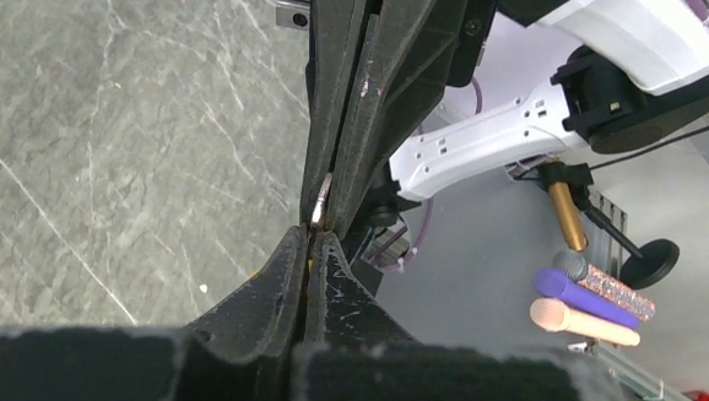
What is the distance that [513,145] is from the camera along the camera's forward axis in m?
0.503

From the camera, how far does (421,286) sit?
746 mm

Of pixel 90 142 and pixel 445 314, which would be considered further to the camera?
pixel 445 314

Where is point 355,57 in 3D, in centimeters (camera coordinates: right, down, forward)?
(0.0, -3.9, 14.1)

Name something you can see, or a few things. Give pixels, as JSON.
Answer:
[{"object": "keyring", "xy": [321, 206]}]

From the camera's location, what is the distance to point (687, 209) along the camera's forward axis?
1.191 metres

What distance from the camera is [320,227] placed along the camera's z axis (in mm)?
142

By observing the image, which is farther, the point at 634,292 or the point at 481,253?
the point at 634,292

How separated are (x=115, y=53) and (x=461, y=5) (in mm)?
585

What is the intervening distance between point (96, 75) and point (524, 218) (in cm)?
68.3

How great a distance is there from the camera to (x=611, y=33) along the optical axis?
1.115 ft

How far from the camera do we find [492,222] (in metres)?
0.861

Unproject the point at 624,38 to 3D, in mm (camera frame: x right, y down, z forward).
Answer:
(176, -106, 345)

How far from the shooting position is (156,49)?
2.182 ft

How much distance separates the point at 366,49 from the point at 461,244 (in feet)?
2.289

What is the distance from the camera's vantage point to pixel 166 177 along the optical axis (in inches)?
24.29

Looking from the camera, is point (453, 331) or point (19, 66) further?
point (453, 331)

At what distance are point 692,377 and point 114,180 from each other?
1983mm
